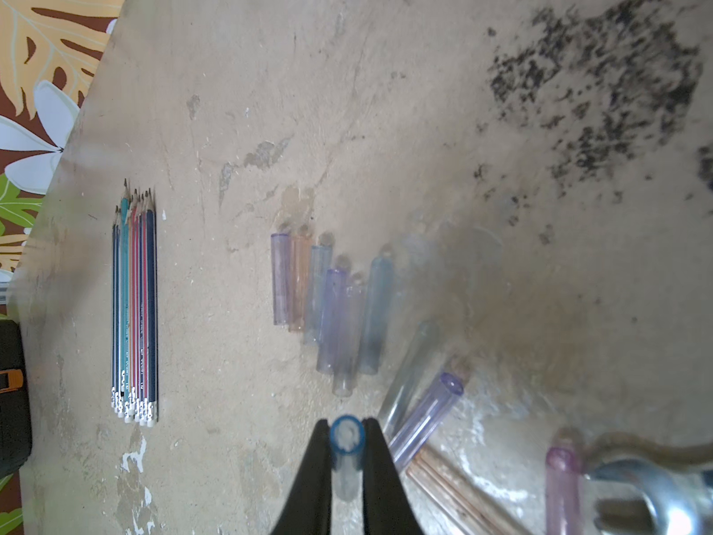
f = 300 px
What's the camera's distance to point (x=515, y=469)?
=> 10.9 cm
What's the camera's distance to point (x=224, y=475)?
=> 19.9 cm
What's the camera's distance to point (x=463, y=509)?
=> 11.8 cm
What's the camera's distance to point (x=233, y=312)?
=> 19.4 cm
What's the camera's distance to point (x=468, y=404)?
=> 11.7 cm
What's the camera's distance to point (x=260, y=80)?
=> 18.1 cm
